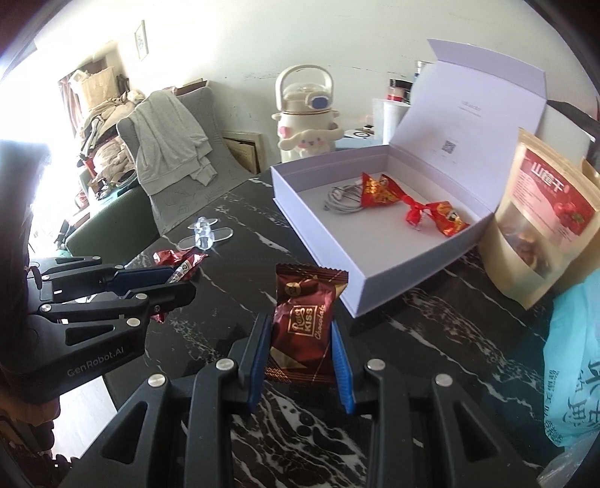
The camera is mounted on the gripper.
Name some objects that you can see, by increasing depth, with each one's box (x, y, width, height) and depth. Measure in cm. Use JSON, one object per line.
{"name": "dried hawthorn pouch", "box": [266, 264, 82, 119], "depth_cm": 11.2}
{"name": "red candy wrapper", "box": [402, 195, 67, 42], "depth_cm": 25.4}
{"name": "red candy wrapper", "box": [361, 172, 45, 36], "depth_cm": 30.1}
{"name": "white cartoon water bottle", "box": [272, 65, 72, 98], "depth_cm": 30.7}
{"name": "grey coiled cable", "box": [324, 184, 39, 29], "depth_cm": 32.6}
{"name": "grey sweatshirt", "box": [129, 90, 88, 105], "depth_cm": 72.9}
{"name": "grey chair", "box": [66, 87, 186, 177], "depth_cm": 79.8}

